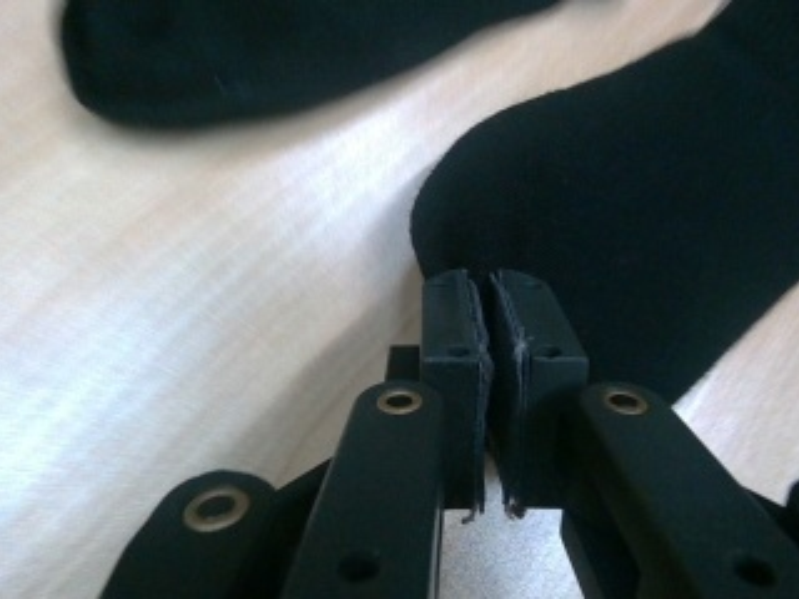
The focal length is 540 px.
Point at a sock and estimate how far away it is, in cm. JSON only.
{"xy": [665, 185], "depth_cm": 15.2}
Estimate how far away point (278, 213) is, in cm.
13.0
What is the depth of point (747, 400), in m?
0.134
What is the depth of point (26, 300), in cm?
11.2
